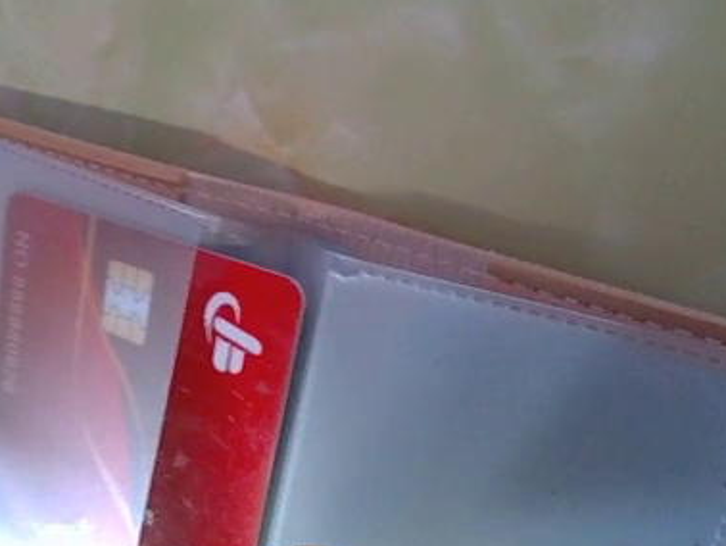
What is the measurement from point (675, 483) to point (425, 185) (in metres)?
0.047

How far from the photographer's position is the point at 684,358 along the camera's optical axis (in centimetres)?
9.1

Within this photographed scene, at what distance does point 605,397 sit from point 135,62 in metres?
0.081

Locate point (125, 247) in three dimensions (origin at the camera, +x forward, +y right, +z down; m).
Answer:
(0.112, -0.037, -0.004)

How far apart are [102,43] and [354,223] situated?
50mm

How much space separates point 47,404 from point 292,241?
2.11 inches

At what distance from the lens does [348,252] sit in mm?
103

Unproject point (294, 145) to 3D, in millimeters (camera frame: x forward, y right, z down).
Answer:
(105, -10, -18)

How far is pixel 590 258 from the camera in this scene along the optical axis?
9.4 cm

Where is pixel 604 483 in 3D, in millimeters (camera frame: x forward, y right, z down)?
(94, 29, 26)

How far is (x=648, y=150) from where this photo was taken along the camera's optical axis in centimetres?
9.1

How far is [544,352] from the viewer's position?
0.315 feet

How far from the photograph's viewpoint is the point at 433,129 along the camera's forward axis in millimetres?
99

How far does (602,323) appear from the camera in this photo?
94mm

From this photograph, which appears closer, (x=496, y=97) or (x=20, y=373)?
(x=496, y=97)

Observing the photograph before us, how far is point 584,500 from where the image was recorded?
0.311 feet

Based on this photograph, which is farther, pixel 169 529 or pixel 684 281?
pixel 169 529

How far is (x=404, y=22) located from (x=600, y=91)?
2.6 cm

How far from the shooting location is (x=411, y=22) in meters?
0.098

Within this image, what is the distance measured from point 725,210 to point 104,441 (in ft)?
0.308

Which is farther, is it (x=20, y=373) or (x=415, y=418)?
(x=20, y=373)
